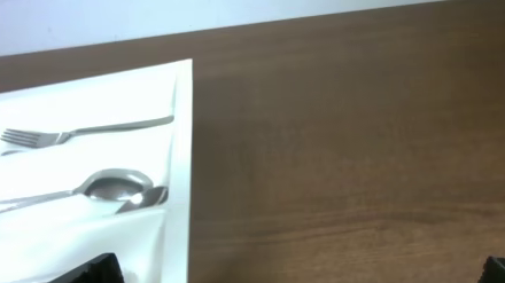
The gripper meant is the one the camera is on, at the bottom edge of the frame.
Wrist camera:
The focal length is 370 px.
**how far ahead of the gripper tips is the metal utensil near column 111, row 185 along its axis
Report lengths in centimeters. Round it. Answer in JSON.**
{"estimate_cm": 24}

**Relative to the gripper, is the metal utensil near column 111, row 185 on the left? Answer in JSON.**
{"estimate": true}

